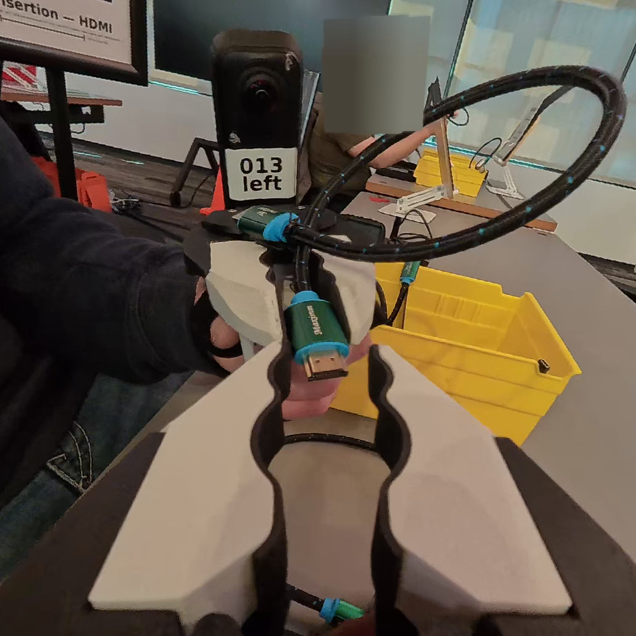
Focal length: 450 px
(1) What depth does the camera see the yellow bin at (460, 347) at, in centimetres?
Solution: 36.3 centimetres.
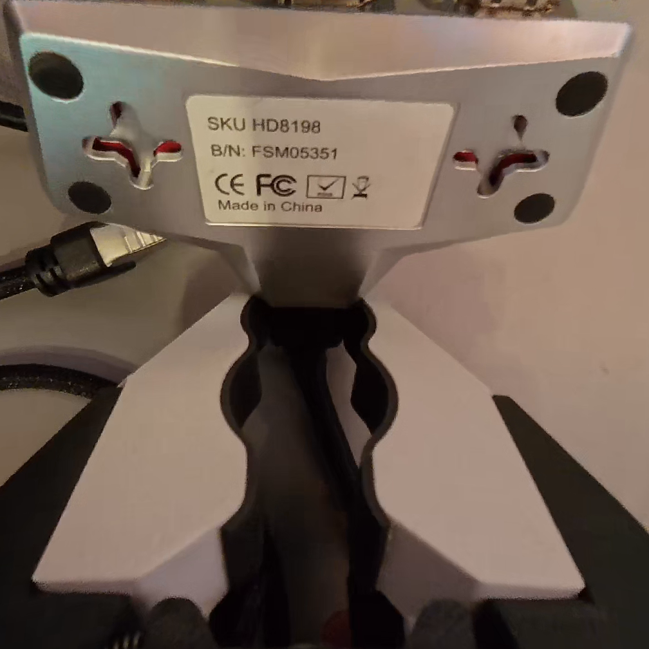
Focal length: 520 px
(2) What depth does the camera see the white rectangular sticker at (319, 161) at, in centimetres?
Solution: 9.1 centimetres.
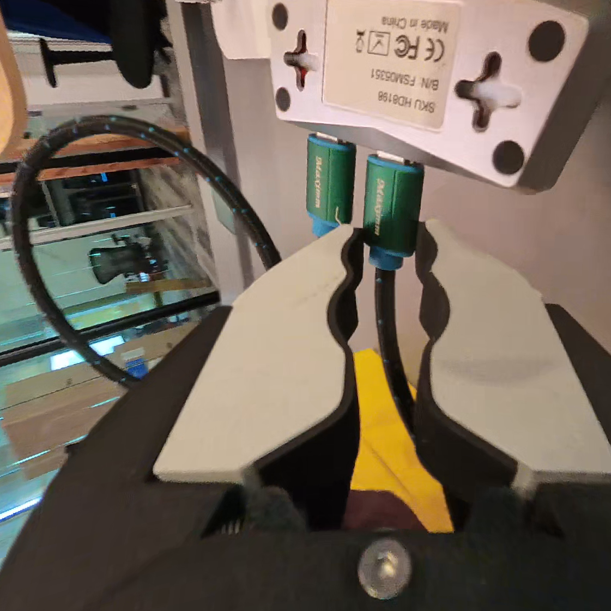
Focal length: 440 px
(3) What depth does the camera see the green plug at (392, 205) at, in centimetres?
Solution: 12.0 centimetres.
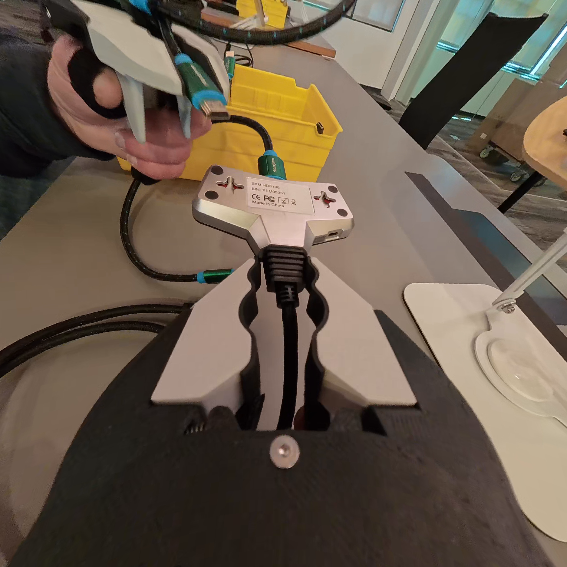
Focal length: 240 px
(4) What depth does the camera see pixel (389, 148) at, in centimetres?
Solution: 62.5 centimetres.
